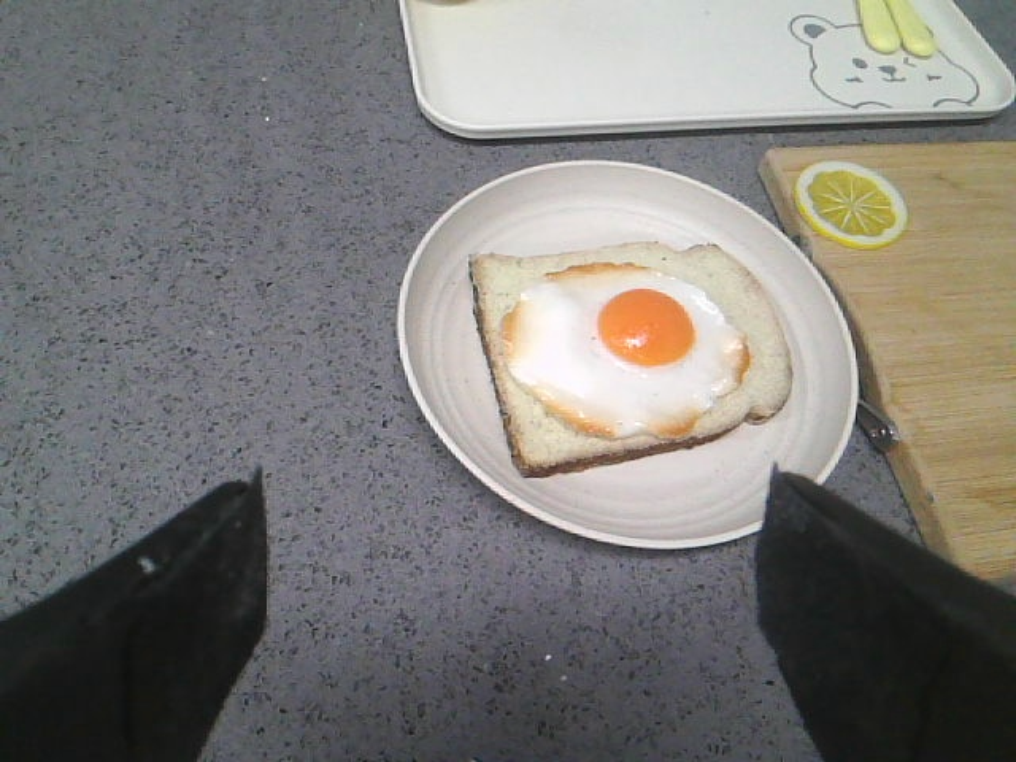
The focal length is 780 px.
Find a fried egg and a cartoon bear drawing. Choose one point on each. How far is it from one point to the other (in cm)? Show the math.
Fried egg: at (626, 350), depth ≈ 32.6 cm
Cartoon bear drawing: at (854, 75), depth ≈ 48.8 cm
Difference in the image plane ≈ 23.7 cm
Depth difference = 48.8 − 32.6 = 16.2 cm
Total distance = √(difference in the image plane² + depth difference²) = √(23.7² + 16.2²) = 28.7 cm
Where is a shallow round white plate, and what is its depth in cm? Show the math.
Position in the image: (700, 496)
Edge pixels: (404, 279), (849, 428)
Apparent size = √((849 − 404)² + (428 − 279)²) = 469 px
Actual size ≈ 19.6 cm
Depth = focal length × actual size / apparent size = 780 × 19.6 / 469 = 32.6 cm
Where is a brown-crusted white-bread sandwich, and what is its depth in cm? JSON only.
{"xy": [548, 445], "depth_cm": 30.7}
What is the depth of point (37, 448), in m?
0.301
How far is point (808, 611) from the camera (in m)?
0.091
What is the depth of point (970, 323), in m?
0.376
